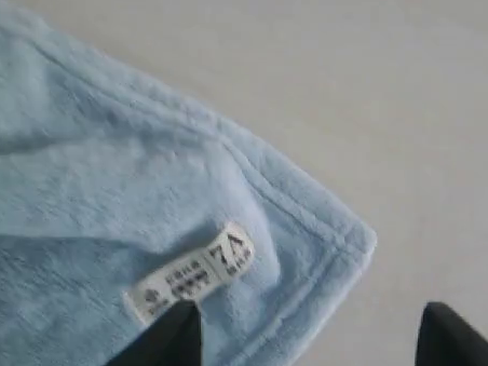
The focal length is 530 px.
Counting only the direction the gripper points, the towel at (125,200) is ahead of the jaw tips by 11.2cm.
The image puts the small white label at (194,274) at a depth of 23.1cm.
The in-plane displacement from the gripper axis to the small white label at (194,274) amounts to 5.1cm left and 3.9cm down.
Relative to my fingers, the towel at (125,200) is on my left.
